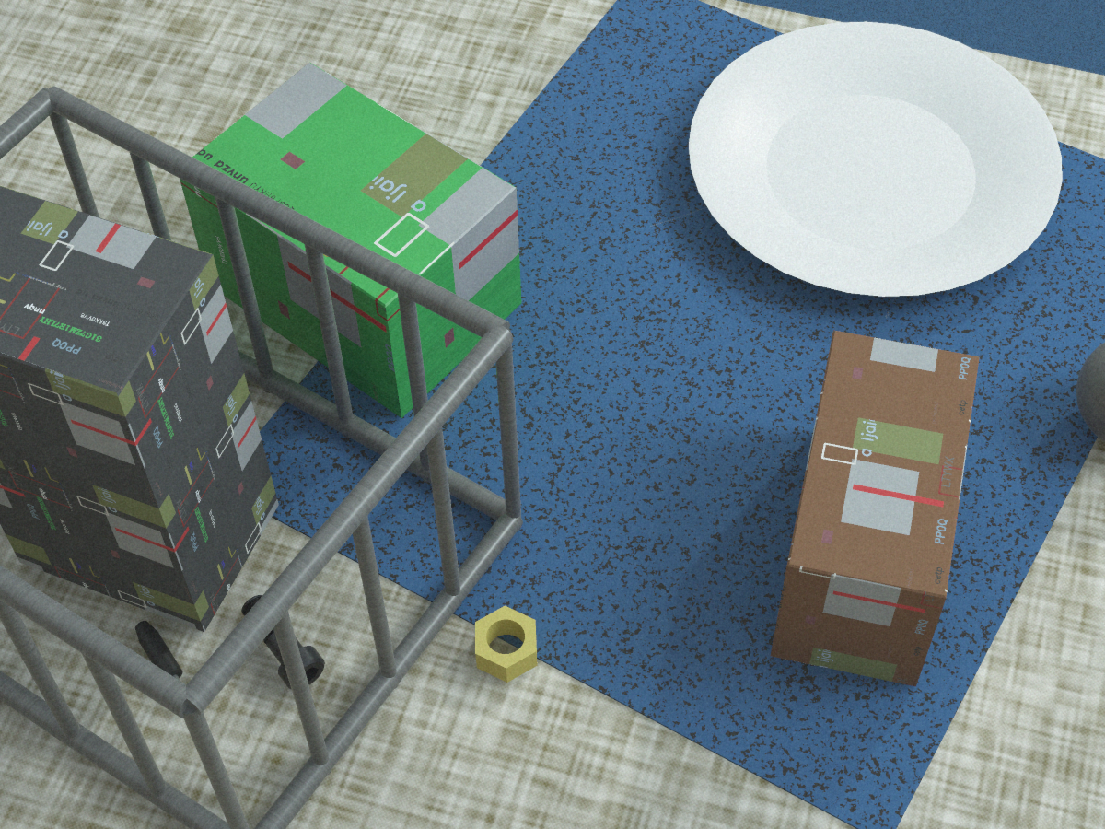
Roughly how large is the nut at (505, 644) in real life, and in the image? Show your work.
Real size ≈ 3.2 cm
Opposite edges: (505, 606), (505, 681)
Size in pixels = 681 - 606 = 75 px
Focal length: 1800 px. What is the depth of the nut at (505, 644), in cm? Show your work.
Depth = focal length * real size / size in pixels = 1800 * 3.2 / 75 = 76.8 cm
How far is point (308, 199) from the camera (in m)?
0.81
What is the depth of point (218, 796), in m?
0.66
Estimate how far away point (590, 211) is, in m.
0.91
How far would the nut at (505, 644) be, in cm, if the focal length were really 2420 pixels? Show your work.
Depth = focal length * real size / size in pixels = 2420 * 3.2 / 75 = 103.3 cm
